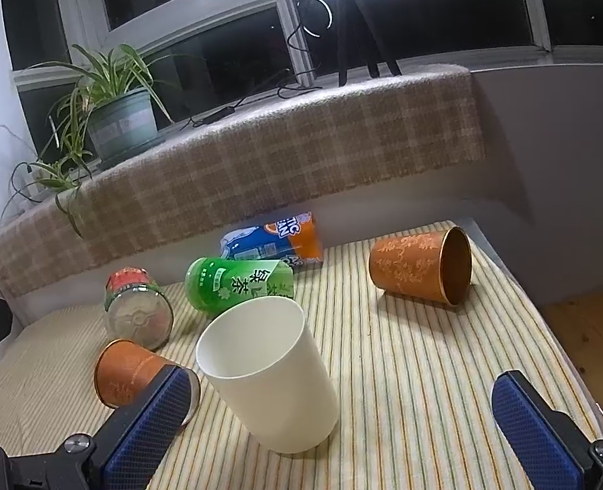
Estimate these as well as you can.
> Does point (123, 431) appear closer to the camera than point (390, 483) in this picture?
Yes
> Tell me the distance between the camera and point (313, 422). I need it in meters.
It's about 0.224 meters away.
> Okay, point (538, 406) versus point (230, 17): which one's closer to the camera?
Point (538, 406), I think.
> depth from camera for point (518, 353)
I need it in meters.
Close to 0.245 meters.
> Is distance camera to point (590, 142) smaller than 0.34 meters?
No
> Straight-line distance, point (313, 422) to point (123, 431), in meters?
0.175 meters
